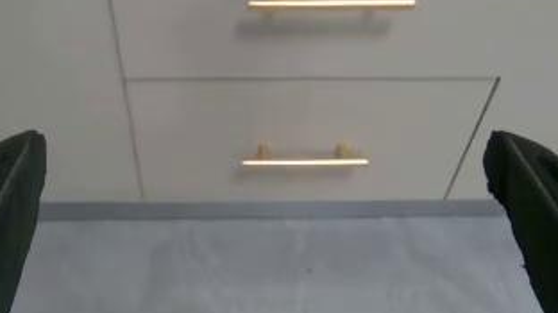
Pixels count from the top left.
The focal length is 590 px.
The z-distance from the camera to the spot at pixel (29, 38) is 58 cm.
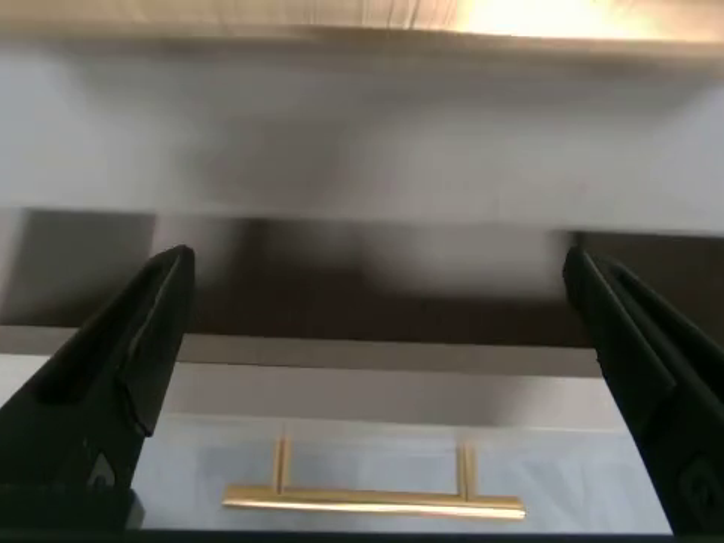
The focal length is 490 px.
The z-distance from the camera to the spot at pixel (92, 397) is 8 cm.
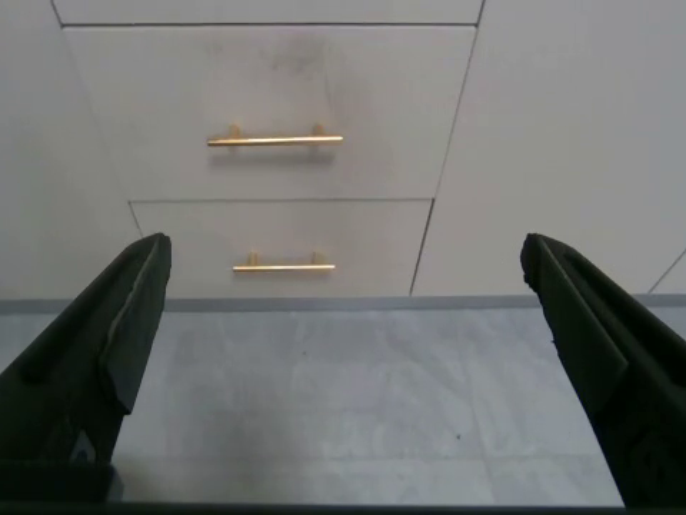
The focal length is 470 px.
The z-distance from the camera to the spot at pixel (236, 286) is 80 cm.
